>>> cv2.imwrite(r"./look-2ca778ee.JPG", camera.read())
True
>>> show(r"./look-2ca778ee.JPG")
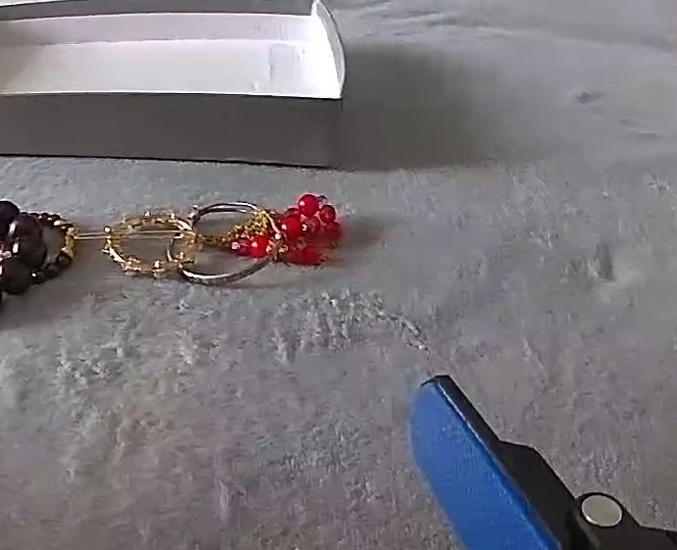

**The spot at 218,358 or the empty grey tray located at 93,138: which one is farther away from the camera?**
The empty grey tray located at 93,138

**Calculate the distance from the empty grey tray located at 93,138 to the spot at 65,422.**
Approx. 166 millimetres

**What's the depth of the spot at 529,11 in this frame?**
Approx. 620 millimetres

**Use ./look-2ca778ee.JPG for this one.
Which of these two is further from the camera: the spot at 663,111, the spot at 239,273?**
The spot at 663,111

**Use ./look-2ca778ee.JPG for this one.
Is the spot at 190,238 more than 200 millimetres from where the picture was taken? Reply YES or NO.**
YES

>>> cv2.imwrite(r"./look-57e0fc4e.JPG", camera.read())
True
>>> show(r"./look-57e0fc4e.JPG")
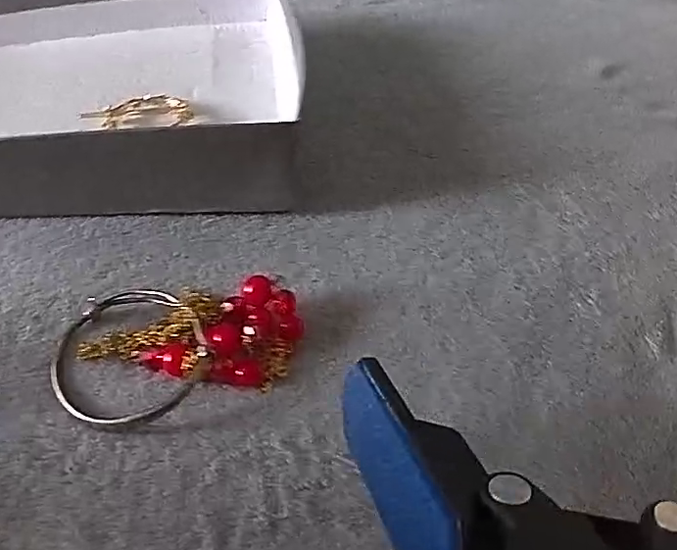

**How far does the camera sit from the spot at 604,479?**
Approx. 147 millimetres

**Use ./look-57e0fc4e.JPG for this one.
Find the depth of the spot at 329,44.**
Approx. 341 millimetres

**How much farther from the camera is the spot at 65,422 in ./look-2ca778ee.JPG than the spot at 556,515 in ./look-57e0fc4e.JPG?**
89 millimetres

